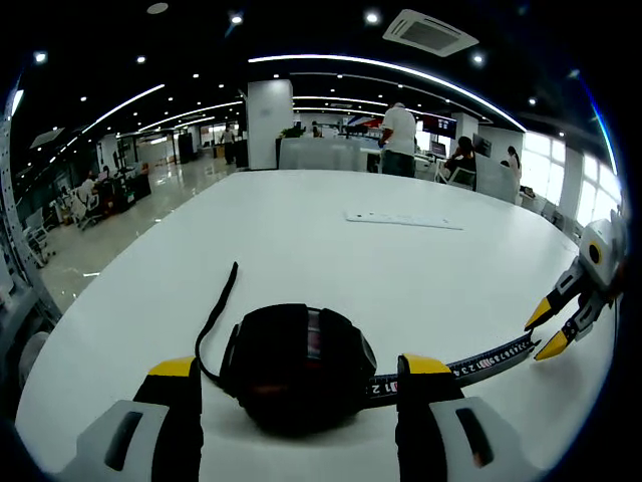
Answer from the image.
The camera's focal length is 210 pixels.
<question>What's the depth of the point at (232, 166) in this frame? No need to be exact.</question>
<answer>Close to 494 cm.</answer>
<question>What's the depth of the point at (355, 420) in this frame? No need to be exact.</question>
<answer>Close to 12 cm.</answer>
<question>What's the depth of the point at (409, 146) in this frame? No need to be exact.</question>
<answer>Close to 246 cm.</answer>
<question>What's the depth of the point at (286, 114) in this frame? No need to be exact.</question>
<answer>Close to 470 cm.</answer>
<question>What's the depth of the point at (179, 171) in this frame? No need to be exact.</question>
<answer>Close to 476 cm.</answer>
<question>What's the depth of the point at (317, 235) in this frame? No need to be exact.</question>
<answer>Close to 36 cm.</answer>
